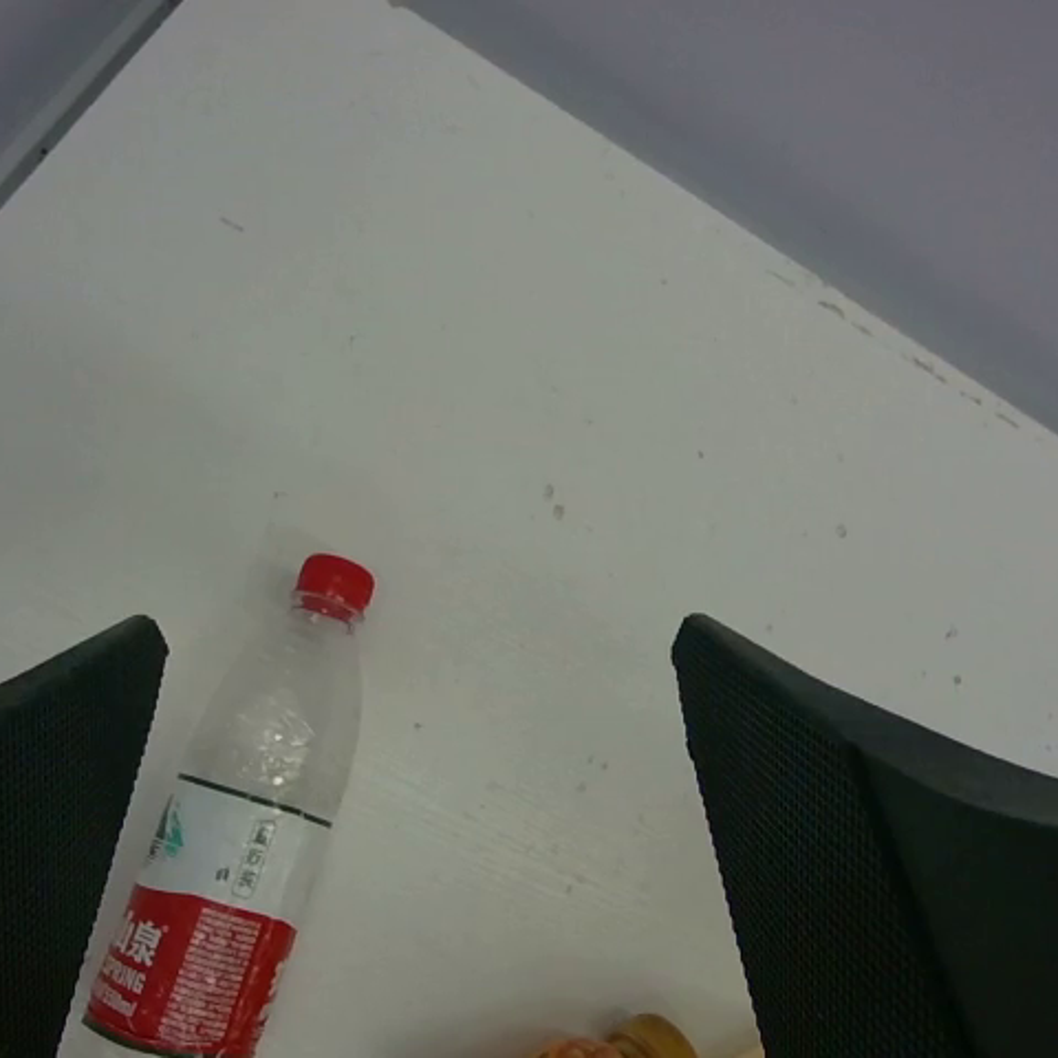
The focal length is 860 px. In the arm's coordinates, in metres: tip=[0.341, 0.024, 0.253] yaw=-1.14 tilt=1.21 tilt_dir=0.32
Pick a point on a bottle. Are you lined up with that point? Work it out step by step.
Bottle: at (192, 964)
Where the gripper would land, going straight down: (277, 769)
Offset right in the picture ≈ -0.023 m
Offset up in the picture ≈ -0.063 m
Picture right, in the arm's axes = (cos(yaw), sin(yaw)) = (cos(-1.14), sin(-1.14)) = (0.418, -0.909)
Picture up, in the arm's axes = (-sin(yaw), cos(yaw)) = (0.909, 0.418)
Move = offset right × picture right + offset up × picture up = -0.023 × (0.418, -0.909) + (-0.063) × (0.909, 0.418) = (-0.067, -0.005) m
New position = tip + move = (0.341, 0.024) + (-0.067, -0.005) = (0.274, 0.019) m
Distance to move = √((-0.067)² + (-0.005)²) = 0.067 m
Lined up (within 0.02 m)? 0.067 ≥ 0.02, so no
